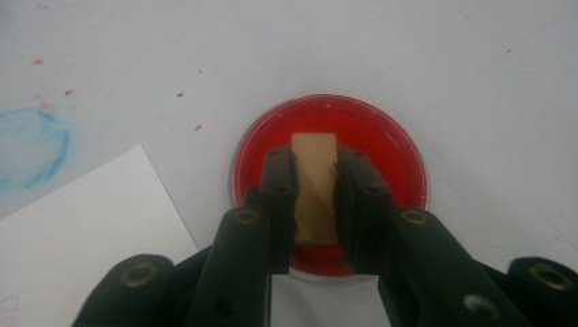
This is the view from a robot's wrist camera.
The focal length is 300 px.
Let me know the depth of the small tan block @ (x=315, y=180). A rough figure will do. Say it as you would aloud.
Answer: ten centimetres
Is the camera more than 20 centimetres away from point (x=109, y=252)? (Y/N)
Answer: N
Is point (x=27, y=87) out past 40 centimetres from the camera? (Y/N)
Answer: N
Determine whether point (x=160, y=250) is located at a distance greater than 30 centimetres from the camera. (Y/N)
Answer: N
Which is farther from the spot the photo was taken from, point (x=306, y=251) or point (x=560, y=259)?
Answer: point (x=560, y=259)
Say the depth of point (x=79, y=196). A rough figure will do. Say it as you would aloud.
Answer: thirteen centimetres
